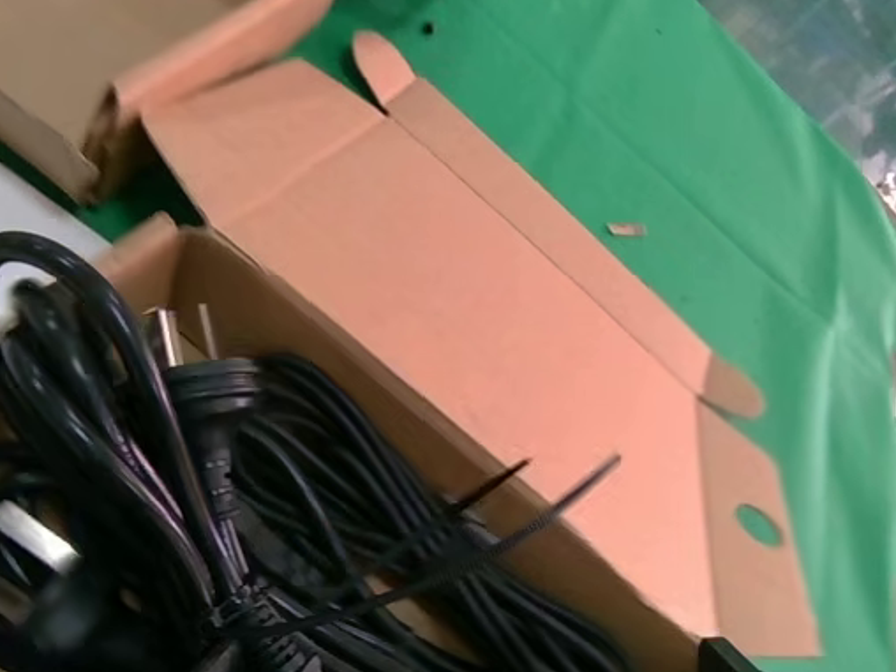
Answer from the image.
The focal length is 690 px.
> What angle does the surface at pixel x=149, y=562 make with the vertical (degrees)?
12
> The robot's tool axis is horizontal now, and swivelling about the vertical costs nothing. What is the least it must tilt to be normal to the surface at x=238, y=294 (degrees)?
12
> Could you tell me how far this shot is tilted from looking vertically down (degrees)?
43
